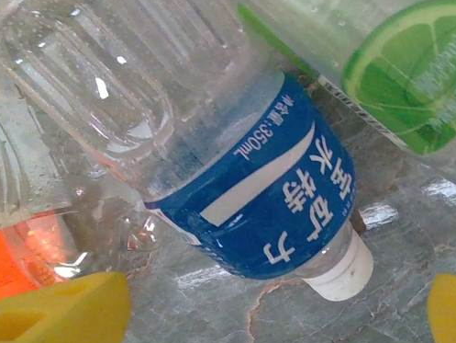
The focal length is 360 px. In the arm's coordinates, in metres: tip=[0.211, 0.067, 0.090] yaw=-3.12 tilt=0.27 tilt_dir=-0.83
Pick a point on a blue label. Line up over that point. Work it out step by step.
Blue label: pixel (275, 199)
Going straight down, the gripper lands at: (290, 254)
Gap right in the picture ≈ -0.005 m
Gap up in the picture ≈ 0.018 m
Picture right, in the arm's axes = (cos(yaw), sin(yaw)) = (cos(-3.12), sin(-3.12)) = (-1.000, -0.022)
Picture up, in the arm's axes = (-sin(yaw), cos(yaw)) = (0.022, -1.000)
Move = gap right * picture right + gap up * picture up = -0.005 * (-1.000, -0.022) + 0.018 * (0.022, -1.000) = (0.005, -0.018) m
Goal = tip + move = (0.211, 0.067) + (0.005, -0.018) = (0.216, 0.049) m
Length of the move = sqrt(0.005^2 + (-0.018)^2) = 0.019 m
Lined up before moving (within 0.02 m)? 0.019 < 0.02, so yes
